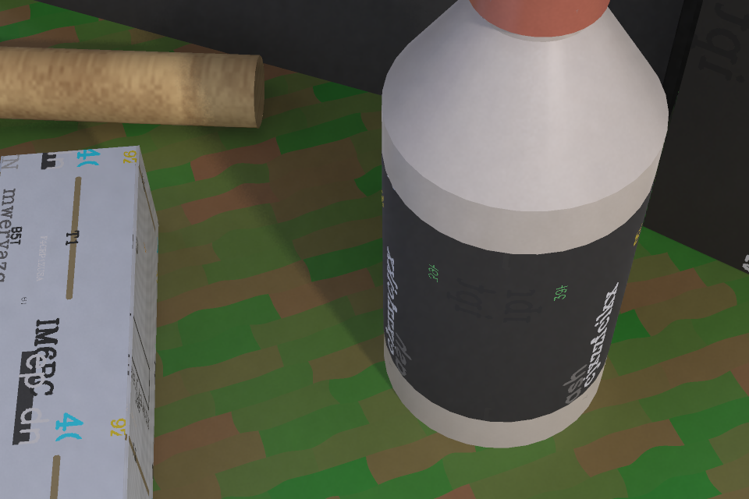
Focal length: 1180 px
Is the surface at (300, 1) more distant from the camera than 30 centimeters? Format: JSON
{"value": true}
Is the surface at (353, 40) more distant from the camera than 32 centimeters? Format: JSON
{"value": true}
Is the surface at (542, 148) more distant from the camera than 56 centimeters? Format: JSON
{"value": false}
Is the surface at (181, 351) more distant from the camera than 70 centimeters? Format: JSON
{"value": false}
